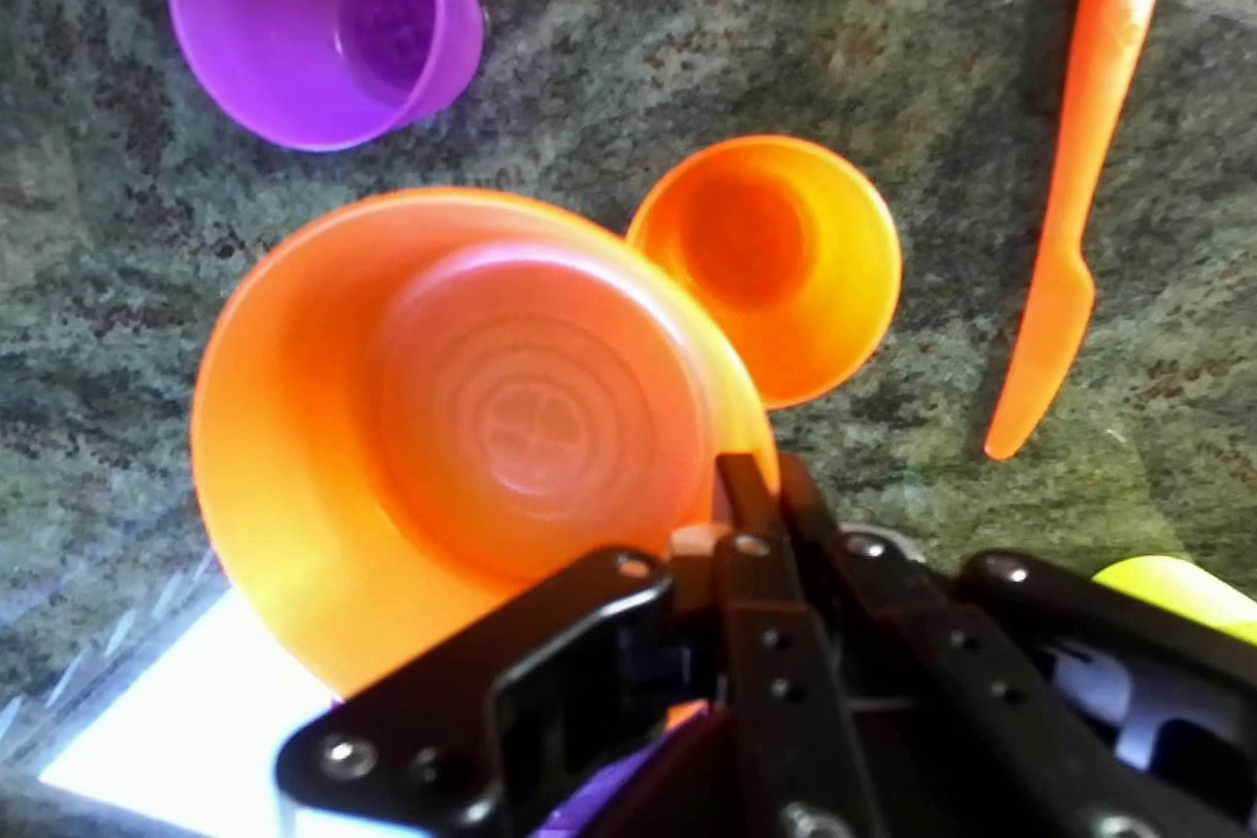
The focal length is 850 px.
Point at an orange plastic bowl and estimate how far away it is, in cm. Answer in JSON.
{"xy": [477, 397], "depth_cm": 20.1}
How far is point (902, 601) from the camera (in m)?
0.110
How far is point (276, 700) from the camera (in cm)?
41.8
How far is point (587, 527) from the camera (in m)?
0.210
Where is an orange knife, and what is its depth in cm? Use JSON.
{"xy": [1113, 50], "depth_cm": 27.5}
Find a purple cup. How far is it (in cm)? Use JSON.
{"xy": [327, 71], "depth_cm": 29.7}
